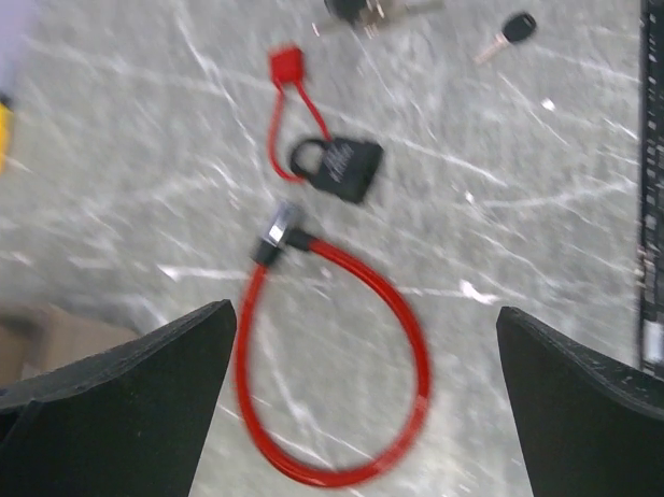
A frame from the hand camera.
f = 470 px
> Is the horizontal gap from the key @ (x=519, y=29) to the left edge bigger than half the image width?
yes
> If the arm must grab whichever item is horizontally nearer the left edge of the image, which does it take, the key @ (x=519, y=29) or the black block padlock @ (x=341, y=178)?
the black block padlock
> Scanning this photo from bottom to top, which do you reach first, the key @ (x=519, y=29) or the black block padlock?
the black block padlock
